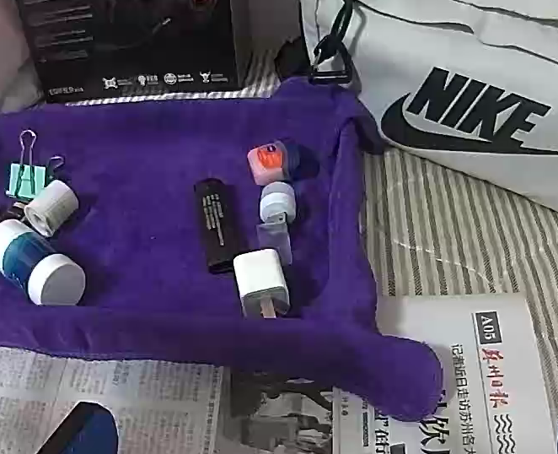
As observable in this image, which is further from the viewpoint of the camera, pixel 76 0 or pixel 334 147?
pixel 76 0

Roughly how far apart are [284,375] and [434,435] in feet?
0.281

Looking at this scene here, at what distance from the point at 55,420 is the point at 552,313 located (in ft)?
0.990

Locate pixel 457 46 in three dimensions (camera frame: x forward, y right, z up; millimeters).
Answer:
(312, 114, 120)

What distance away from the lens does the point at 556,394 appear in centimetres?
24.4

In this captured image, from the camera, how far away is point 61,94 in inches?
19.41

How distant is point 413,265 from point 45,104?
0.420 metres

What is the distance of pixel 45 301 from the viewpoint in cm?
28.7

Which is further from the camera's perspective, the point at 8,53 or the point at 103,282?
the point at 8,53

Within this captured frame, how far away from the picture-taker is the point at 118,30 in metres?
0.440

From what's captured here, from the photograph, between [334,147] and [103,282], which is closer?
[103,282]

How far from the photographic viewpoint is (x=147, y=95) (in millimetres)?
492

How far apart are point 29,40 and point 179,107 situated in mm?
194

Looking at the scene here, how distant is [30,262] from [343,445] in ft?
0.695

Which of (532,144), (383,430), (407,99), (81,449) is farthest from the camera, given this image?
(407,99)

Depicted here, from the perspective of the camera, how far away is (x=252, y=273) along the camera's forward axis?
11.18 inches

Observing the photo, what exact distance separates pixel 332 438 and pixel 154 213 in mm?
201

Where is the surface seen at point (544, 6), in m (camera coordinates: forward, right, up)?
(0.291, 0.172, 0.151)

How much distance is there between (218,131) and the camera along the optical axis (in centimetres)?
40.5

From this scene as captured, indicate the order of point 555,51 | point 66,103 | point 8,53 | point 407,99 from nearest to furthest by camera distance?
point 555,51, point 407,99, point 8,53, point 66,103

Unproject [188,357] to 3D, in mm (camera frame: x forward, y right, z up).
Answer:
(272, -50, -70)

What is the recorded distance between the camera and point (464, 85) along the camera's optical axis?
0.313 meters

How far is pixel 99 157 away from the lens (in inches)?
16.37
